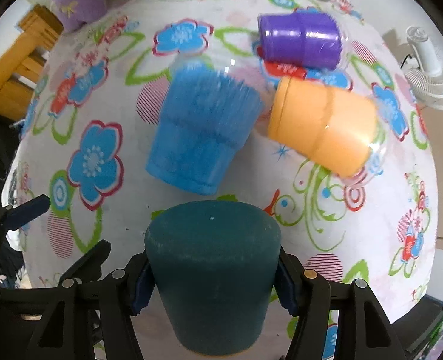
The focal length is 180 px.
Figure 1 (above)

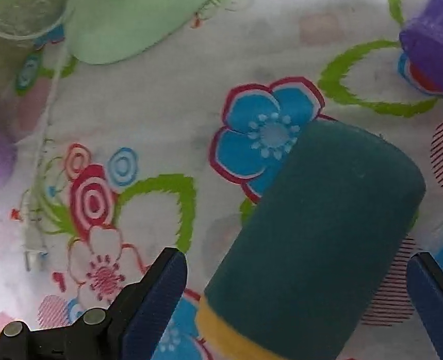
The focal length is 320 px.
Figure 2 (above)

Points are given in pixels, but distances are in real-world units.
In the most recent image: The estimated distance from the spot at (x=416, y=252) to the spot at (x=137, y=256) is 17 cm.
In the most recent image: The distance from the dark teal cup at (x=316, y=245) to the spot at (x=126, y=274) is 14 cm.
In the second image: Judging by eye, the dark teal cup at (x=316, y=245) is 11 cm from the camera.
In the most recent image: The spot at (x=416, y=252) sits 14 cm from the camera.
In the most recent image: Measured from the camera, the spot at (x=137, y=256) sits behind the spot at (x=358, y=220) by 9 cm.
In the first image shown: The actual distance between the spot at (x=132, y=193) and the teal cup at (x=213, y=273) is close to 12 cm.
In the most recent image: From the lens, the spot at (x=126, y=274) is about 20 cm away.
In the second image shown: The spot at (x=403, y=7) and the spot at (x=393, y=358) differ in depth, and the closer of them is the spot at (x=393, y=358).
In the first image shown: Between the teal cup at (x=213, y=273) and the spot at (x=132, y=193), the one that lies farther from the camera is the spot at (x=132, y=193).
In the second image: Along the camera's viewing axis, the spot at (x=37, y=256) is 24 cm out.
